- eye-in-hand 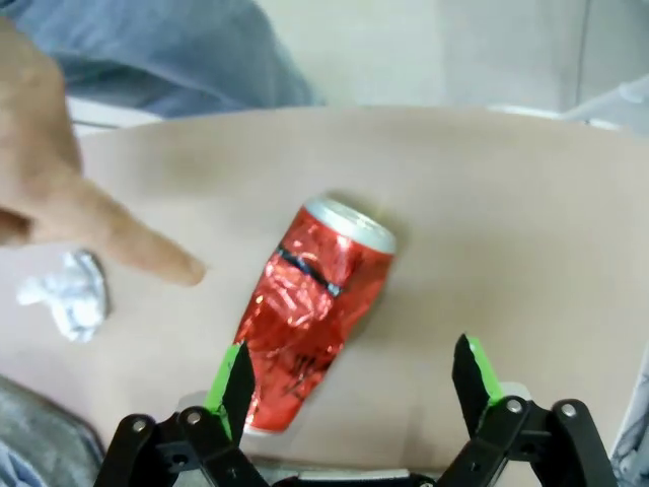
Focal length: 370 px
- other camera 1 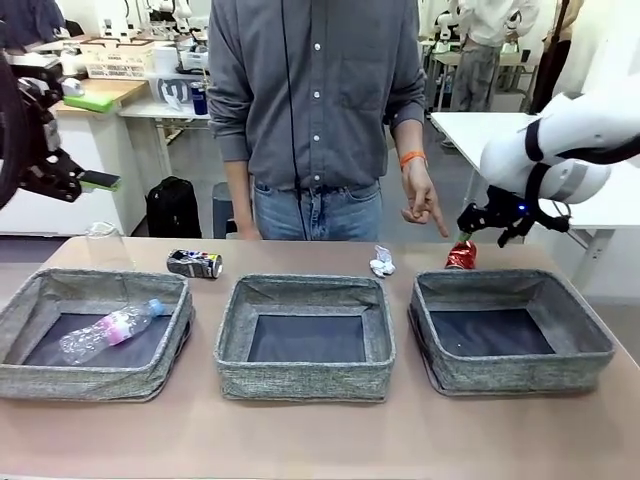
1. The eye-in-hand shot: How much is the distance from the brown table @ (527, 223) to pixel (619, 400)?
5.9in
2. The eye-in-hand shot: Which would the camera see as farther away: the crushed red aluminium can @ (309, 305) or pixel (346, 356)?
pixel (346, 356)
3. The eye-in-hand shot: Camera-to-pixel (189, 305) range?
8.8in
